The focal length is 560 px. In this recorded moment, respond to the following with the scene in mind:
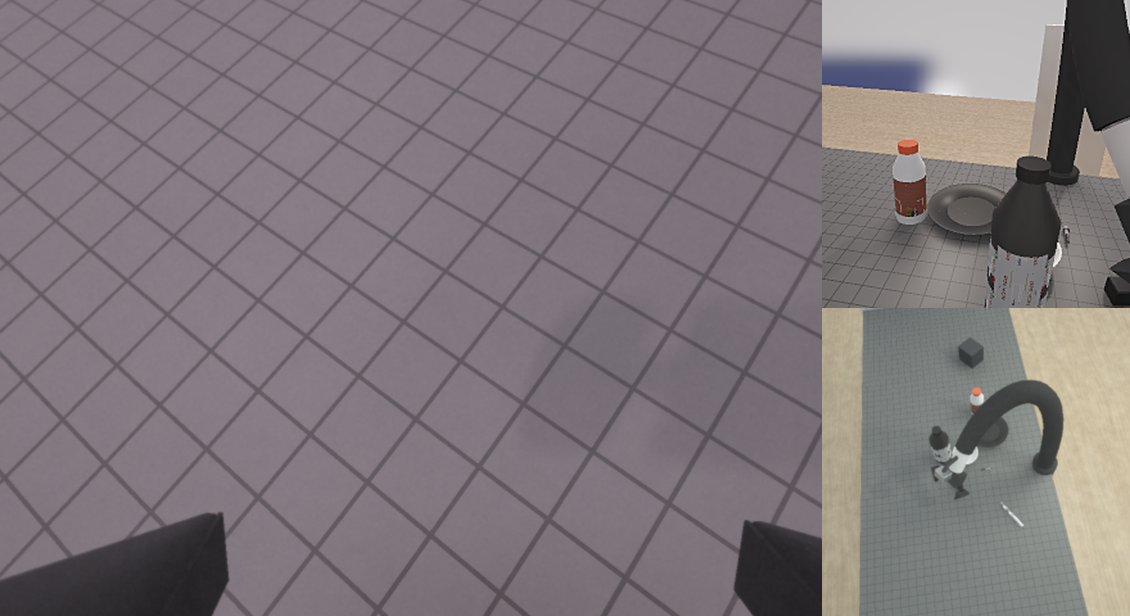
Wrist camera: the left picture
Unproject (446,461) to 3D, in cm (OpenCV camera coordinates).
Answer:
(1.2, 5.1, 18.5)

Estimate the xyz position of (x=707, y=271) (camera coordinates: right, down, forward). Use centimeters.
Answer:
(10.9, -1.4, 20.4)

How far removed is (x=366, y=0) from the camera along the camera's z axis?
0.287 m

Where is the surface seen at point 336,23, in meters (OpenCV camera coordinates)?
(-0.038, -0.145, 0.282)

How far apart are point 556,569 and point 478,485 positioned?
1.30 inches

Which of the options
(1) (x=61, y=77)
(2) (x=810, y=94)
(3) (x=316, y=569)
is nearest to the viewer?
(3) (x=316, y=569)

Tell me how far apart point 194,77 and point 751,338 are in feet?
0.891

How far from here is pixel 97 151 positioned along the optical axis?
26.1cm

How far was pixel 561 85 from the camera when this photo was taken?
0.816ft

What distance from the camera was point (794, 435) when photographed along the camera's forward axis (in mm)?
177

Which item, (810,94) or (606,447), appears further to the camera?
(810,94)

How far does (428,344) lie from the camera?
20.2 cm

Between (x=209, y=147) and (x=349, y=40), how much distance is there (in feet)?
0.292

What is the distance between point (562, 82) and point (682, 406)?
151 millimetres

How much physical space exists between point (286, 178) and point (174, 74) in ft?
0.315

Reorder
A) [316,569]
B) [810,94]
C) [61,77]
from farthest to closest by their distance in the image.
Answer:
[61,77] → [810,94] → [316,569]

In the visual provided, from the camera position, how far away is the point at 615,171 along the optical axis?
22.7cm

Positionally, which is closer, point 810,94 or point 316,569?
point 316,569

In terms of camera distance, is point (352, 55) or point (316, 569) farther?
point (352, 55)

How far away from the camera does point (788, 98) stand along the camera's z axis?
233mm

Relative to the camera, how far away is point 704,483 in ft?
0.571

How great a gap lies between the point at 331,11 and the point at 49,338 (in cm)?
20.6

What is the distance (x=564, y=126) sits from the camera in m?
0.239
